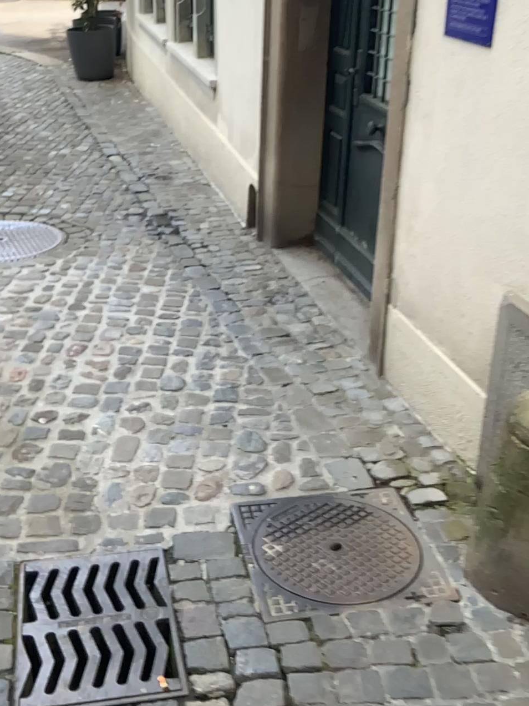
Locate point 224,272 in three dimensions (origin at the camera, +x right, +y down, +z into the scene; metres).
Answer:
(-0.20, -0.41, 4.51)

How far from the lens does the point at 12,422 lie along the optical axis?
3107mm

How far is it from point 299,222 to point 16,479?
2.42 meters

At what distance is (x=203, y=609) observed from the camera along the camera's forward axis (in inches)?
91.6

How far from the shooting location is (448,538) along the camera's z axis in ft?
8.52

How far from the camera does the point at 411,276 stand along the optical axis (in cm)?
313

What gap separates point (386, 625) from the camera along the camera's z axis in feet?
7.44

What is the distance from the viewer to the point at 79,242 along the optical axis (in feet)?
15.9

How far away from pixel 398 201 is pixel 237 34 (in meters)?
2.18

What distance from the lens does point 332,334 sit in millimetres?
3872

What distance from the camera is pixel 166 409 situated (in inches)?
128

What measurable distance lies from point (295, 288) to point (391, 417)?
1.26 meters

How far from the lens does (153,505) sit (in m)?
2.74

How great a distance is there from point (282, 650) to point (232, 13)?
12.1 ft

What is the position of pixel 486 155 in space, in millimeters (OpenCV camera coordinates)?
(636, -565, 2539)

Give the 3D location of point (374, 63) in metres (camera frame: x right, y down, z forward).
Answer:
(0.49, -1.28, 3.89)
